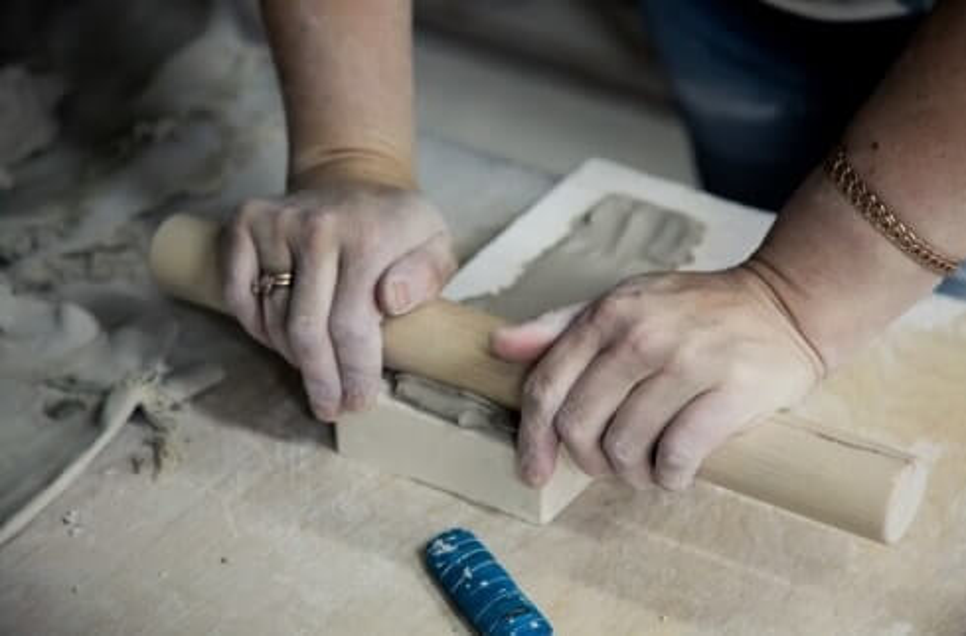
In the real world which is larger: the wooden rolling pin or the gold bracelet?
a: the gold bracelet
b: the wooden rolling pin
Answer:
b
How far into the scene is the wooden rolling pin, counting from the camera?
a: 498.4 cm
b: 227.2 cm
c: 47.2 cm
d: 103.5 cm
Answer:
d
